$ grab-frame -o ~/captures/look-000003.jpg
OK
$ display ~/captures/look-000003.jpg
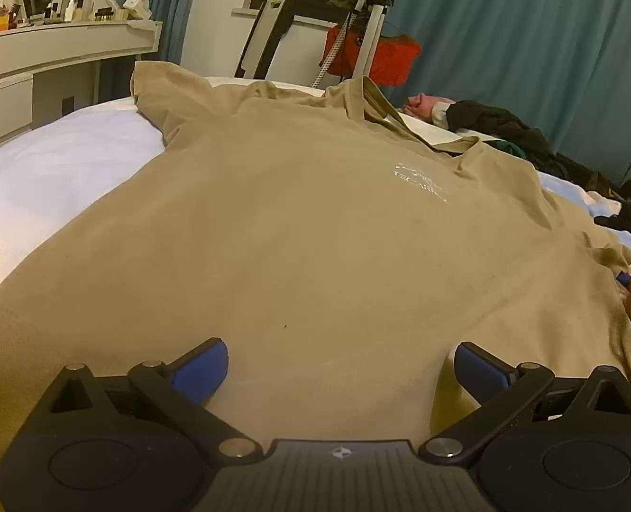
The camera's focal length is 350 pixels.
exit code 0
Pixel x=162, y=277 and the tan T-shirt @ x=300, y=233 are 8.7 cm apart.
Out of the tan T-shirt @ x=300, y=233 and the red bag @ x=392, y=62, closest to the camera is the tan T-shirt.
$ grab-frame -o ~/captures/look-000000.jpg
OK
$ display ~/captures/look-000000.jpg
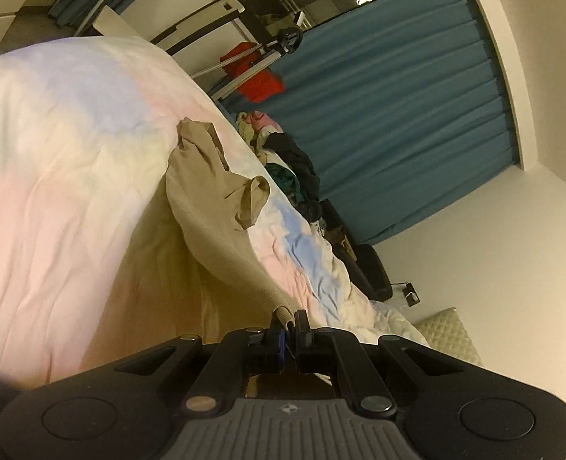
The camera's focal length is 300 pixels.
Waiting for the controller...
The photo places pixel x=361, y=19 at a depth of 149.6 cm.
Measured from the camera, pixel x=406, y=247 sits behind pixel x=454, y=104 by 50.0 cm.
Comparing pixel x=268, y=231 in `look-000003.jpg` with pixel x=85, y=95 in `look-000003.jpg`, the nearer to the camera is pixel x=268, y=231 in `look-000003.jpg`.
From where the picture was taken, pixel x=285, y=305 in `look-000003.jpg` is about 16.4 cm away.
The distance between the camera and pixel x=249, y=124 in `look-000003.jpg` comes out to 35.0 cm.
